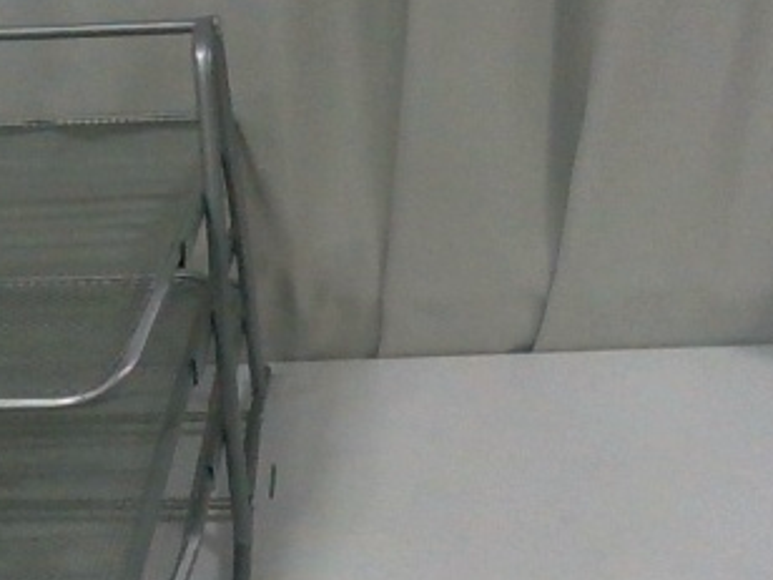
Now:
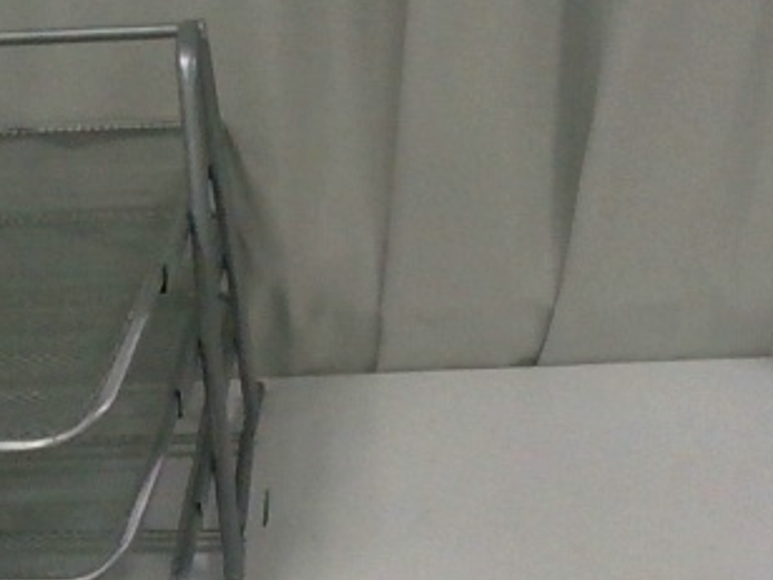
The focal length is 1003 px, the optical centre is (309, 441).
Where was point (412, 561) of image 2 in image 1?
[411, 529]
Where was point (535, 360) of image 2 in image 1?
[531, 347]
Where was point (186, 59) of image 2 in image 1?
[202, 53]
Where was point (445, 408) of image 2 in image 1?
[443, 390]
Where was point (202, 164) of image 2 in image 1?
[215, 153]
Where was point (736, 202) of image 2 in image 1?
[722, 194]
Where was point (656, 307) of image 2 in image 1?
[646, 295]
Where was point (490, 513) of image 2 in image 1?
[485, 486]
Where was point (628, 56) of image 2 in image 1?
[618, 54]
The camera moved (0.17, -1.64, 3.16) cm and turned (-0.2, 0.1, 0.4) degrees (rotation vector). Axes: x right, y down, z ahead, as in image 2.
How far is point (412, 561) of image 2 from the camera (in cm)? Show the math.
Match in image 1: (411, 529)
Lens distortion: small
With the camera's turn undone = (411, 529) rotated by (0.2, -0.1, -0.4) degrees = (410, 525)
Disparity in y = 525 − 561 = -36 px
Pixels from centre = 525 − 441 = 84 px
Depth = (focal length × move down − pixels from centre × move ahead) / disparity = (1003 × (-1.64) − 84 × 3.16) / (-36) = (-1644.92 − 265.44) / (-36) = -1910.36 / (-36) = 53.1 cm
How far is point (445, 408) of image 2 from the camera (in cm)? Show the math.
Match in image 1: (443, 390)
Lens distortion: small
With the camera's turn undone = (443, 390) rotated by (0.2, -0.1, -0.4) degrees = (441, 386)
Disparity in y = 386 − 408 = -22 px
Pixels from centre = 386 − 441 = -55 px
Depth = (focal length × move down − pixels from centre × move ahead) / disparity = (1003 × (-1.64) − (-55) × 3.16) / (-22) = (-1644.92 − (-173.8)) / (-22) = -1471.12 / (-22) = 66.9 cm
